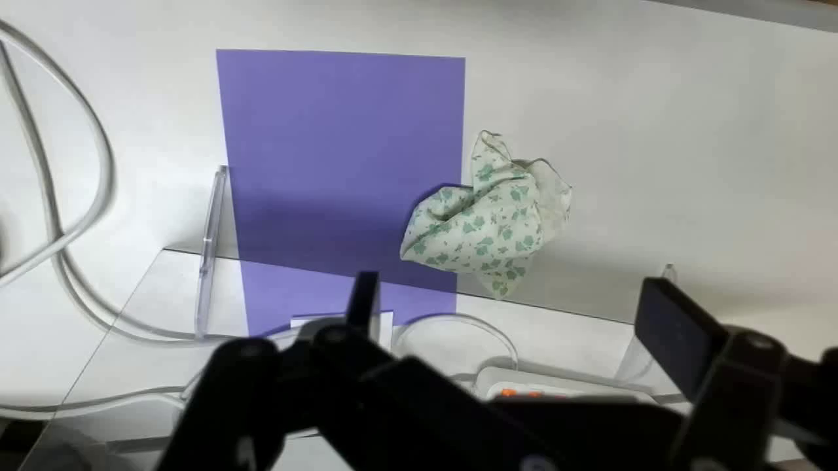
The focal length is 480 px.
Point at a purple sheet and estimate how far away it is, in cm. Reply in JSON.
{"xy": [344, 120], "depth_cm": 52.1}
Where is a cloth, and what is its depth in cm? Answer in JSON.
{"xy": [481, 224], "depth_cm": 54.5}
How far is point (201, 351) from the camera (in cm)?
56.3
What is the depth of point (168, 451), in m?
0.08
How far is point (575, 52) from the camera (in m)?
0.56
